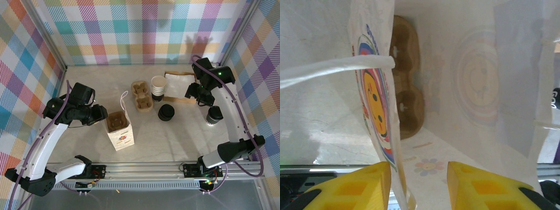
Question: How far ahead of your fingertips is the cup carrier near x=406, y=87, counting only the way the gripper faces, in centimetres?
Answer: 22.7 cm

